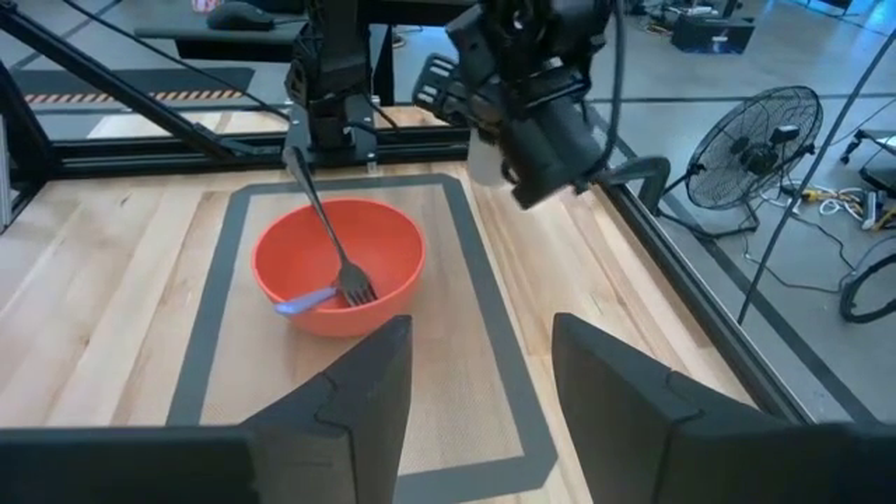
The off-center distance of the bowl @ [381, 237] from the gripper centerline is eight centimetres left.
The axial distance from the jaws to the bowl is thirty-four centimetres.
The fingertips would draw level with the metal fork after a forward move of twenty-nine centimetres.
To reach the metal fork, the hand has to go left.
